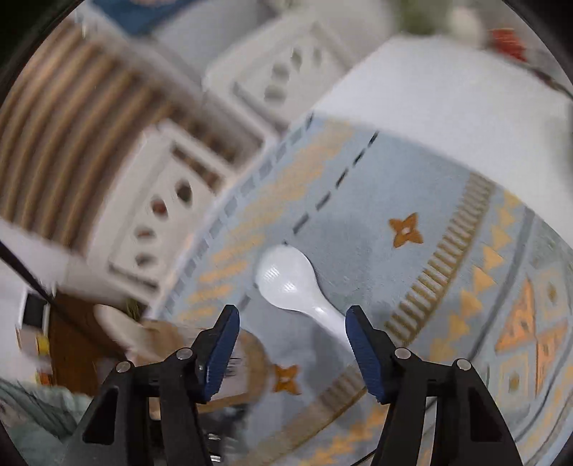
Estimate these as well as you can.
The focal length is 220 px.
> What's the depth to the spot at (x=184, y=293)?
Roughly 33.1 cm
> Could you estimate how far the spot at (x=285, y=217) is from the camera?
Roughly 27.8 cm
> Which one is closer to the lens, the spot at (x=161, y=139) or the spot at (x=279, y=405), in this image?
The spot at (x=279, y=405)
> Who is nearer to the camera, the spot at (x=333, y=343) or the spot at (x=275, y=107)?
The spot at (x=333, y=343)
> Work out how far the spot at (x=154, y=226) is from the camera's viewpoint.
Roughly 39.7 cm
